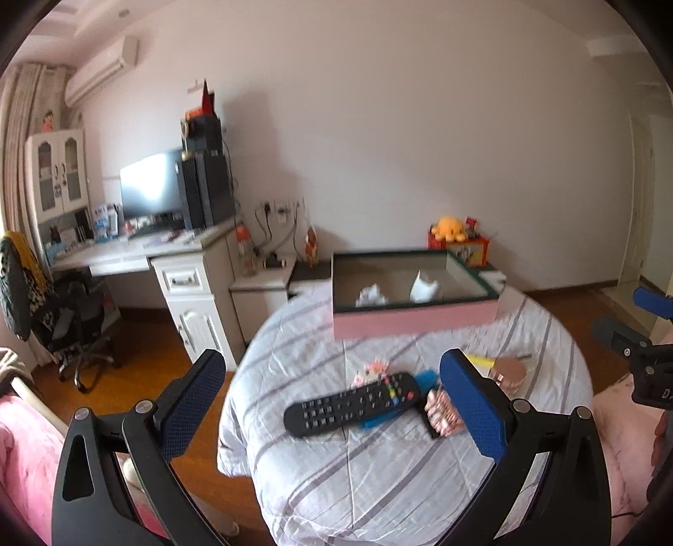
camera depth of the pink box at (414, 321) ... 37.5 cm
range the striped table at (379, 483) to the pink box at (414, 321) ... 24.6 cm
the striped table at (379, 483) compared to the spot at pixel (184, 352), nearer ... The striped table at (379, 483)
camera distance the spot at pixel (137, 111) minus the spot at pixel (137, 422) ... 108.3 cm
